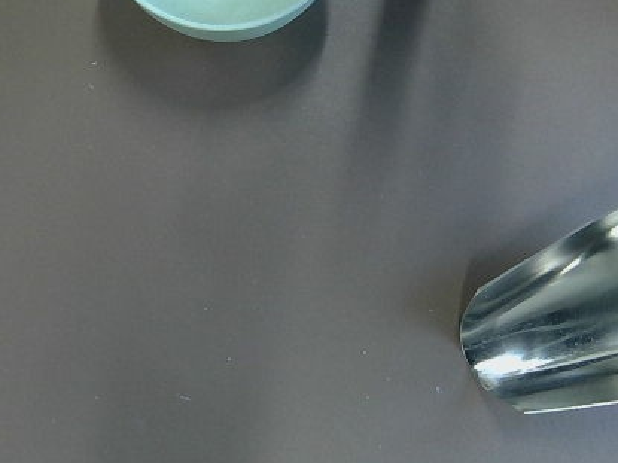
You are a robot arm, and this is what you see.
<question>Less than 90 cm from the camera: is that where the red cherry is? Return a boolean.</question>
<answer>Not in the image</answer>
<question>Where in the image can you see a metal scoop?</question>
<answer>605,308</answer>
<question>Estimate how far from the lens the surface at 265,243 is.</question>
<answer>38.8 cm</answer>
